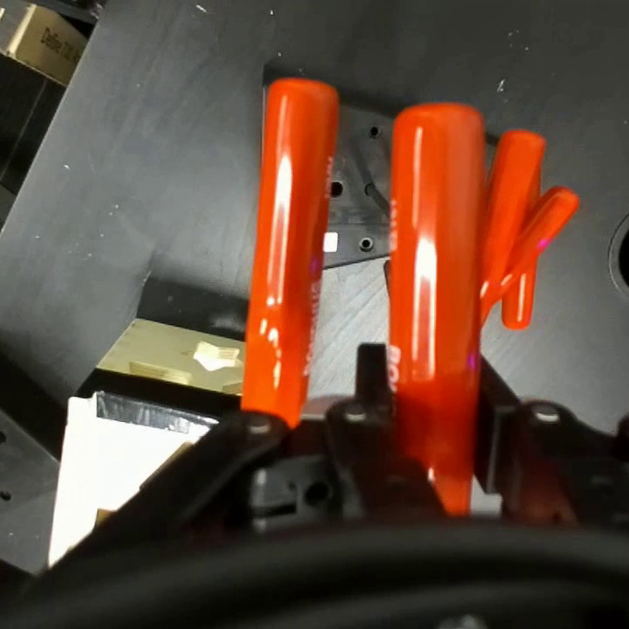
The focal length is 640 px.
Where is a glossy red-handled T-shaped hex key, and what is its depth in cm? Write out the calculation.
Pixel: (302, 101)
Edge pixels: (255, 248), (322, 255)
Span in pixels = sqrt((322 - 255)^2 + (255 - 248)^2) = 67 px
Real span: about 1.7 cm
Depth = focal length * real span / span in pixels = 640 * 1.7 / 67 = 16.2 cm
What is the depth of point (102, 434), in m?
0.395
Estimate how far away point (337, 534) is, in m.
0.081
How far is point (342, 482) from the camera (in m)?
0.100
